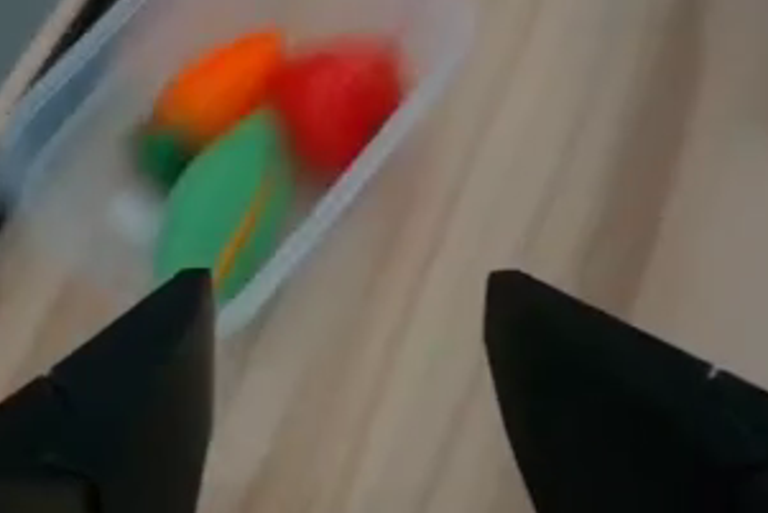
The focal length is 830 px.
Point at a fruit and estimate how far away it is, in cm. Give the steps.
Pixel: (340, 85)
Opposite edges: (291, 145), (379, 39)
Span in the image = sqrt((379 - 291)^2 + (145 - 39)^2) = 138 px
Real span ≈ 6.0 cm
Distance from the camera = focal length * real span / span in the image = 830 * 6.0 / 138 = 36.1 cm
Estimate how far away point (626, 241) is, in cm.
37.5
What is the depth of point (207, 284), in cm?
10.2
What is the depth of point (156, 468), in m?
0.076
